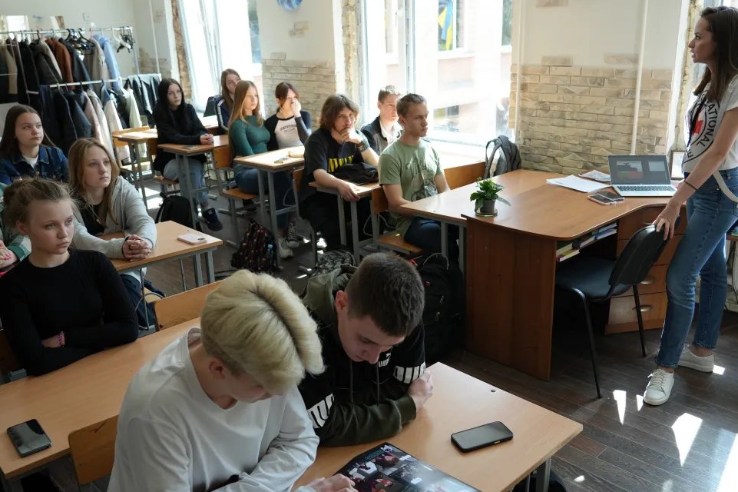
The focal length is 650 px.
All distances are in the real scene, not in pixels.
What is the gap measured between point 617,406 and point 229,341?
2.43m

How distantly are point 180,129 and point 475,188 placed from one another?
3.20m

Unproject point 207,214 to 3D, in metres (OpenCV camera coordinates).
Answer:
(-1.44, -0.28, 5.84)

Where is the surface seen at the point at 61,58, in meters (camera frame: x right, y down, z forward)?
(-3.39, -2.06, 7.20)

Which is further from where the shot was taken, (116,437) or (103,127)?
(103,127)

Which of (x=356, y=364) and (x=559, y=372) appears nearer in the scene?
(x=356, y=364)

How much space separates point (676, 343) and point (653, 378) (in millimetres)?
200

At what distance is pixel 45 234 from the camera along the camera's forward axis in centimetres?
217

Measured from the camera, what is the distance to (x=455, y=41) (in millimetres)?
5483

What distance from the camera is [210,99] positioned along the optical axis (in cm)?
726

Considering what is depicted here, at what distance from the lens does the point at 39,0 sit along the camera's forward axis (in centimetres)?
757

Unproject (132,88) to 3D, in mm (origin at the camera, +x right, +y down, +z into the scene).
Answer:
(-2794, -1863, 7709)

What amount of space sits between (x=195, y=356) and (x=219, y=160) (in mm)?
4281

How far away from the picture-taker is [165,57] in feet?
26.9

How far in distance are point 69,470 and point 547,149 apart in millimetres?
3532

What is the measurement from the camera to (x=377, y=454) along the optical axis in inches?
60.1

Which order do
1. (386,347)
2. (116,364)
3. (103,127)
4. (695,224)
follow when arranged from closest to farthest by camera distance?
(386,347), (116,364), (695,224), (103,127)

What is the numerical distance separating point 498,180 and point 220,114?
3.20 m

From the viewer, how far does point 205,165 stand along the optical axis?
716 cm

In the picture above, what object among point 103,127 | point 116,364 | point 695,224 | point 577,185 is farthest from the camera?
point 103,127

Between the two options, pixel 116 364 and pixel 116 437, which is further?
pixel 116 364

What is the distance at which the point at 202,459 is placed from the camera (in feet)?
4.20

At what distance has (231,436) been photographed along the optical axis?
4.32 ft
